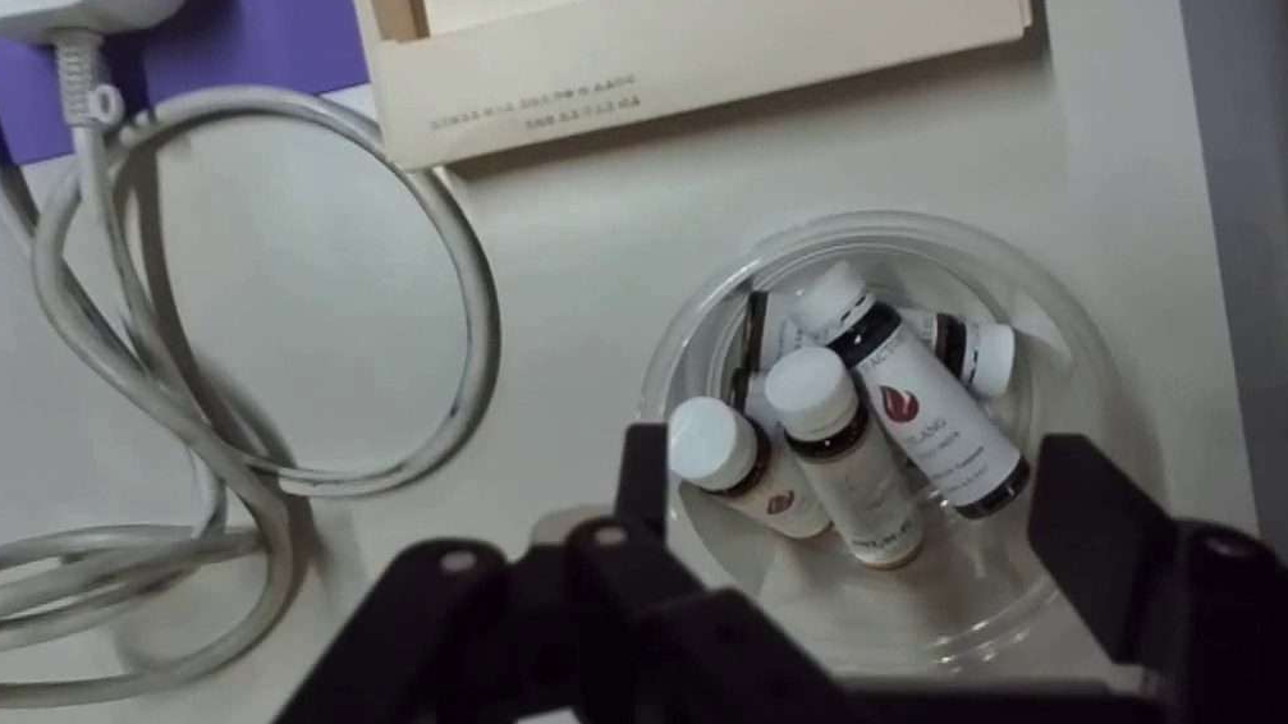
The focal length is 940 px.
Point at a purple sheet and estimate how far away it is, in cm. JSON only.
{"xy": [264, 26], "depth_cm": 30.7}
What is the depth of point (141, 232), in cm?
32.8
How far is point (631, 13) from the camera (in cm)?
26.1
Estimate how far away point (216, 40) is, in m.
0.310
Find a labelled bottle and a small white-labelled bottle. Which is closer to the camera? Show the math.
Labelled bottle: at (973, 346), depth ≈ 27.2 cm
Small white-labelled bottle: at (724, 452), depth ≈ 23.6 cm
Comparison: 23.6 < 27.2
Closer: small white-labelled bottle
